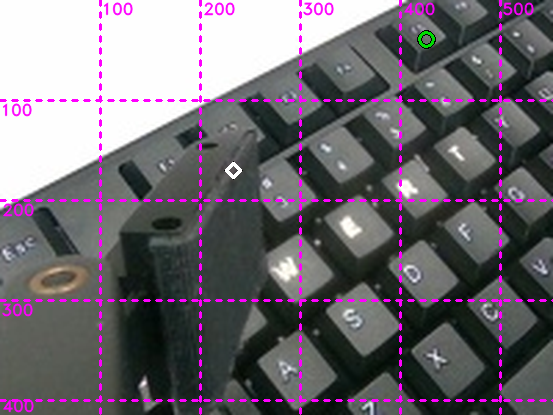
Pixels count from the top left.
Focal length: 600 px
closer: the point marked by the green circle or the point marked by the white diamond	point marked by the white diamond
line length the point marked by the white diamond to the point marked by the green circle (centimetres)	10.4
